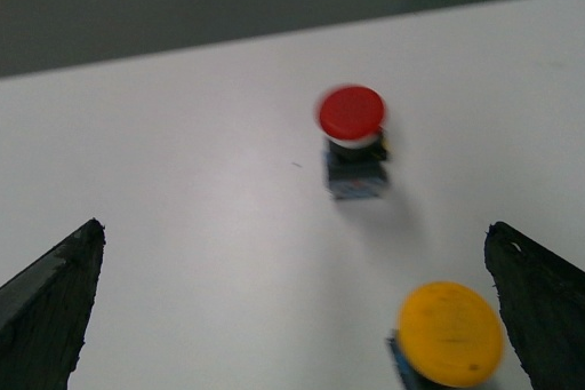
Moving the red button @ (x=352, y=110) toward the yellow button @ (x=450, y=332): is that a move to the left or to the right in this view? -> Right.
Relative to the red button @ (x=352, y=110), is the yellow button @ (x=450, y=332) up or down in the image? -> Down.
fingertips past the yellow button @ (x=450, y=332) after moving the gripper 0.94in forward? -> No.
